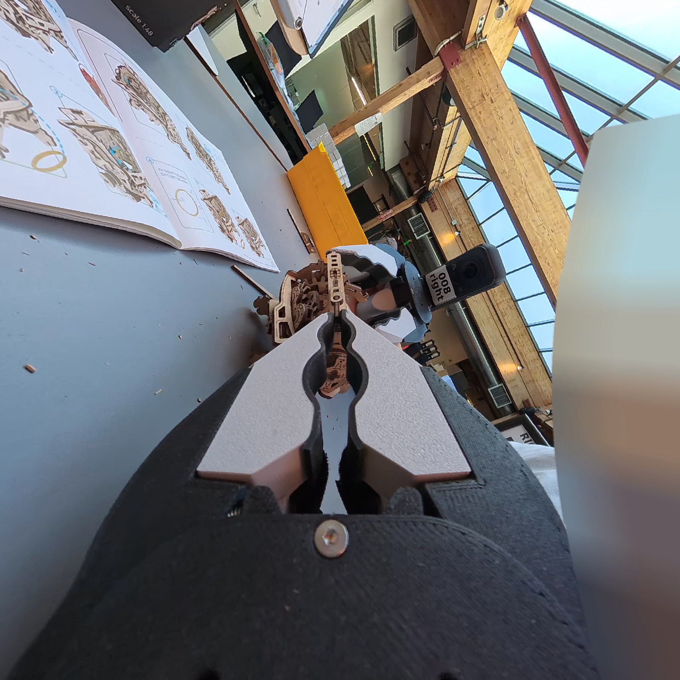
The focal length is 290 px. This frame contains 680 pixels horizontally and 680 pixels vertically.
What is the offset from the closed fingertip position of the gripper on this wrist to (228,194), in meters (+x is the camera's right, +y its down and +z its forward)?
(-0.106, -0.124, 0.119)

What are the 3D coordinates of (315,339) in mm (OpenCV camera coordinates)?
(-9, 0, 110)

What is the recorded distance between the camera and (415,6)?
157.37 inches

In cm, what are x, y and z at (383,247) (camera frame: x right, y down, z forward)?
(4.3, -9.1, 28.3)

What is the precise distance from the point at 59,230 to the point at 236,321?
0.097m

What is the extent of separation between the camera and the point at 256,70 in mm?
2053

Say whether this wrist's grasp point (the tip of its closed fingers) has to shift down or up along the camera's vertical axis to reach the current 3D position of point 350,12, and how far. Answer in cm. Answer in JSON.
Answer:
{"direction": "up", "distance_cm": 464.5}

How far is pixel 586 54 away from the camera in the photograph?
3.961 meters

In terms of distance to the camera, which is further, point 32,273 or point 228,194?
point 228,194

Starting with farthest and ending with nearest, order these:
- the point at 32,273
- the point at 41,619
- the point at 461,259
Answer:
the point at 461,259, the point at 32,273, the point at 41,619

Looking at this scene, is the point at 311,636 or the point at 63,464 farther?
the point at 63,464

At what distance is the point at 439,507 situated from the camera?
0.191 ft

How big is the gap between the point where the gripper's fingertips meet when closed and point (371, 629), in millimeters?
125

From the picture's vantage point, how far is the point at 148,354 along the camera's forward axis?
118mm

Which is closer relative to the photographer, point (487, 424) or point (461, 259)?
point (487, 424)

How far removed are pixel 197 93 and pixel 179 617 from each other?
44.0 cm

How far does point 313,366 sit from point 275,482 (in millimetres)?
42

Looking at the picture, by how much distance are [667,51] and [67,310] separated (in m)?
6.113

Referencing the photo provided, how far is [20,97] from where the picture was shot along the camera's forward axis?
104mm

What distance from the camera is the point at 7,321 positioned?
0.264 feet

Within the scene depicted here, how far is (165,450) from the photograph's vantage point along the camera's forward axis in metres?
0.070

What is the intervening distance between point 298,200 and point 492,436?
0.671 m

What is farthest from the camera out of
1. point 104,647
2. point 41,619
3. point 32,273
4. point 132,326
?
point 132,326

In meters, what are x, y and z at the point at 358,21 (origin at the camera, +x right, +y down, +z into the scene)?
(0.267, -4.677, 4.183)

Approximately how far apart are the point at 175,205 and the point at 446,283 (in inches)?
10.45

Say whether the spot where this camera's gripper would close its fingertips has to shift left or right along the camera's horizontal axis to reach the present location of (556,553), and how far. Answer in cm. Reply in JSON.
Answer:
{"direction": "right", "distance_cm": 4.0}

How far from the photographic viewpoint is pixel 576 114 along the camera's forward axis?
4.425 meters
